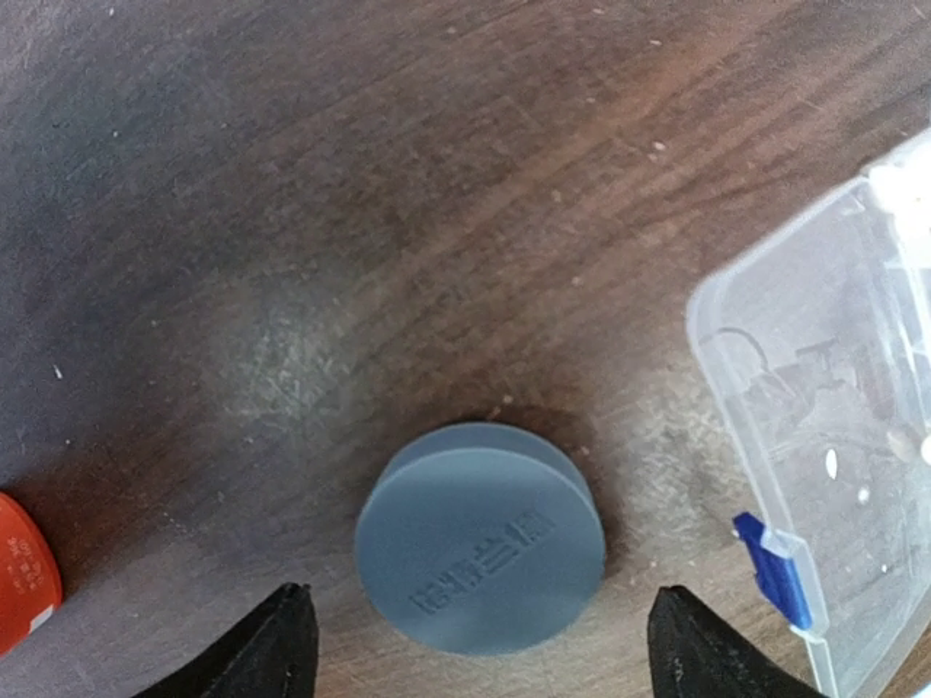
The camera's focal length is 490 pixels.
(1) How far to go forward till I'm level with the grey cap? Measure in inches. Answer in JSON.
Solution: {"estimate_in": 0.2}
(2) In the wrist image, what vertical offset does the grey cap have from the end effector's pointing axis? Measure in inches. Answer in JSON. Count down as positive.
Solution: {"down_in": -0.8}
